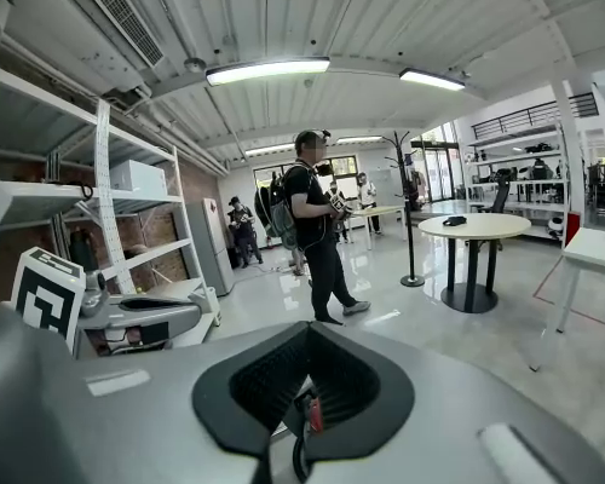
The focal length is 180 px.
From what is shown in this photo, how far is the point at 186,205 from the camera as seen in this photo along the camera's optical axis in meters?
2.287

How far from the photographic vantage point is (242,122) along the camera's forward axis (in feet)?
9.419

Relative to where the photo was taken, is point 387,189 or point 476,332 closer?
point 476,332

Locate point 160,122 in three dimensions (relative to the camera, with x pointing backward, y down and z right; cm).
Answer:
(-163.5, -139.2, -169.7)

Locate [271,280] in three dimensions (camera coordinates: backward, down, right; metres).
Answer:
(-2.898, 0.614, -0.500)

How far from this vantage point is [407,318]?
1.308 metres

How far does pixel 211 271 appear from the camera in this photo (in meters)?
2.472

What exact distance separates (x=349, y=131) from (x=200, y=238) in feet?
12.582

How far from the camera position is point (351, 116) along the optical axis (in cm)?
319.4

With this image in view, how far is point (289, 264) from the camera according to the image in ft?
11.367

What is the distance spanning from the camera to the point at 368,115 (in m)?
3.182

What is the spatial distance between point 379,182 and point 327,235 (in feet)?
14.255

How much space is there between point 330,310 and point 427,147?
197.92 inches

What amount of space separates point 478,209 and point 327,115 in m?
3.231

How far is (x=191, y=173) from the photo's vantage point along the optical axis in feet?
10.576

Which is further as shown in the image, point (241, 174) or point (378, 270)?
point (241, 174)

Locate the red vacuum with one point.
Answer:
(315, 414)

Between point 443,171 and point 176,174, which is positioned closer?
point 176,174
